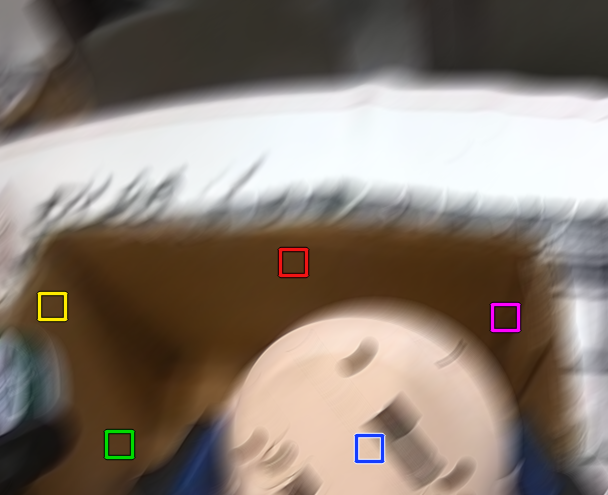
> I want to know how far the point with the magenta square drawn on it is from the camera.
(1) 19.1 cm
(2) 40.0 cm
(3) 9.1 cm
1
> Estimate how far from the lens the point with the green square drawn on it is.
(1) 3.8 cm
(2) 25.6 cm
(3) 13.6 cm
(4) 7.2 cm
2
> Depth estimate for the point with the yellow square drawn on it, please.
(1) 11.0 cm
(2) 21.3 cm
2
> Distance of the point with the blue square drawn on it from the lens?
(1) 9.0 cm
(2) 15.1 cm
1
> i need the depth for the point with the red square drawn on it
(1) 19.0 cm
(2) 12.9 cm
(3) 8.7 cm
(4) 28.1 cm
1
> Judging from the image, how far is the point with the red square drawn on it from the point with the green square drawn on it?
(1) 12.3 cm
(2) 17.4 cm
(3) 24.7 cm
2
